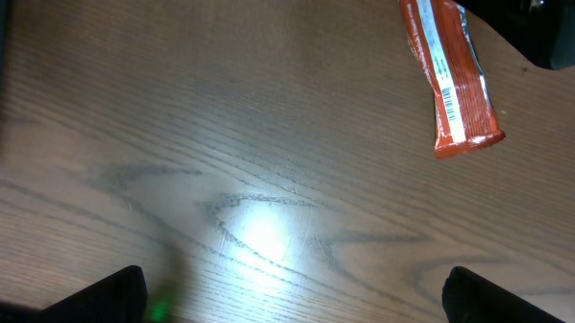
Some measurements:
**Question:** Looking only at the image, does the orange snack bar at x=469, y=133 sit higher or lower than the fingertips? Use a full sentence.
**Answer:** In the image, the orange snack bar at x=469, y=133 appears higher than the fingertips.

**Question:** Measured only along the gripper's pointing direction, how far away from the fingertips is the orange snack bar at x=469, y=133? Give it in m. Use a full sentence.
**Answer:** The orange snack bar at x=469, y=133 lies ahead of the gripper tips, along the gripper axis, by 0.173m.

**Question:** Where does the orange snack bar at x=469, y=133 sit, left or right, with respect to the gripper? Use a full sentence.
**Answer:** Compared with the jaws, the orange snack bar at x=469, y=133 is off to the right.

